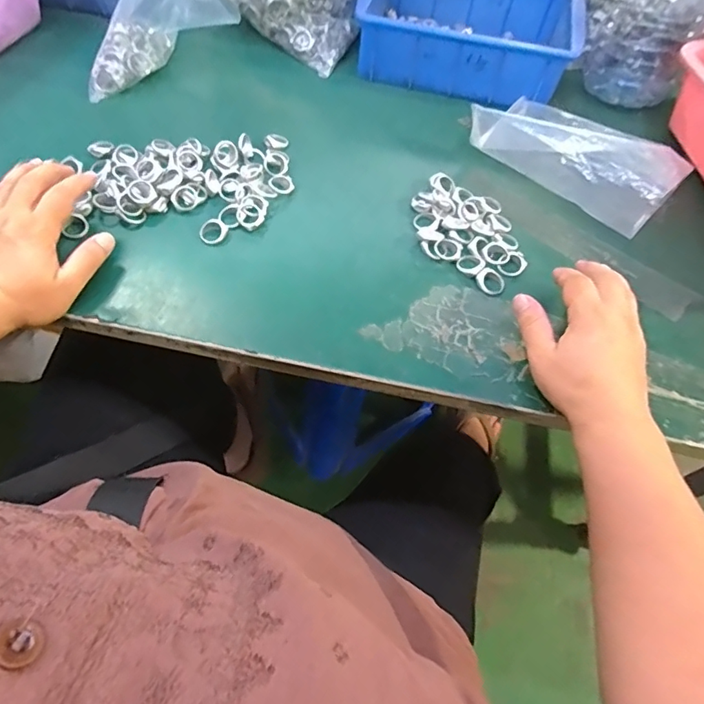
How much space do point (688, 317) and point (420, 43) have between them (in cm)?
38.6

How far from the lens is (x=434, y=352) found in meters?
0.390

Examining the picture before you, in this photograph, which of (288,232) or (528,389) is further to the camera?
(288,232)

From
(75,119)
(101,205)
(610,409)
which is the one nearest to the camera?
(610,409)

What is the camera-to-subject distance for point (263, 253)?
43.0 cm

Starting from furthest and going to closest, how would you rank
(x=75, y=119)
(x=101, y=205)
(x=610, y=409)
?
1. (x=75, y=119)
2. (x=101, y=205)
3. (x=610, y=409)

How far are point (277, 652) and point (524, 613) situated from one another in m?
0.942

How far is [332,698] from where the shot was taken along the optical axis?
0.145 meters

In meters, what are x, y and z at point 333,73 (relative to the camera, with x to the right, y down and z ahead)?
(-0.023, -0.334, 0.585)

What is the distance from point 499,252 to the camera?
441 millimetres

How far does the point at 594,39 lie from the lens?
1.964 ft

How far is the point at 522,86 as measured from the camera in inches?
21.40

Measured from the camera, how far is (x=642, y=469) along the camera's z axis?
306 millimetres

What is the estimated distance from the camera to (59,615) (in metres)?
0.141

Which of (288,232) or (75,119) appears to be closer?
(288,232)

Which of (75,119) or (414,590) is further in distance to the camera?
(75,119)

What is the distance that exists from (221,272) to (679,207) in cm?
44.3

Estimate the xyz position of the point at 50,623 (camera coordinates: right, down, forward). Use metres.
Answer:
(-0.086, 0.078, 0.139)

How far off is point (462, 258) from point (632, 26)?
408mm

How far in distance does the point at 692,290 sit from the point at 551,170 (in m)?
0.168

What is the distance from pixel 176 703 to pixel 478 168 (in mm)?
505

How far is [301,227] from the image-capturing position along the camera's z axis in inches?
17.56

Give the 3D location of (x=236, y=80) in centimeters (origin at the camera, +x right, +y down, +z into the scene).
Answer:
(-13.8, -32.2, 57.3)
